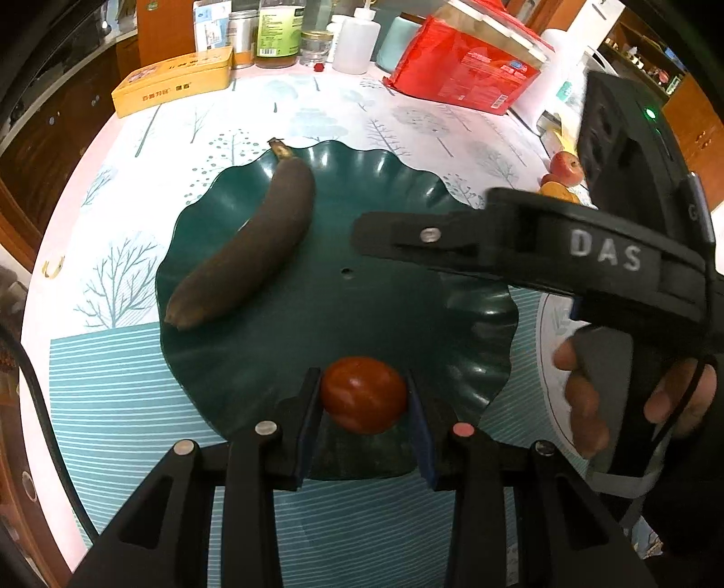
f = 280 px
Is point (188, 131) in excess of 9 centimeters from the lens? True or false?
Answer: True
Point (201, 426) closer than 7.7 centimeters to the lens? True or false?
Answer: False
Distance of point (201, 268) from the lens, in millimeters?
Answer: 132
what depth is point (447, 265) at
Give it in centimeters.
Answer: 8.9
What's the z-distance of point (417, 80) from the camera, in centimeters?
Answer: 30.9
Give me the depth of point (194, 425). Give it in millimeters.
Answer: 130
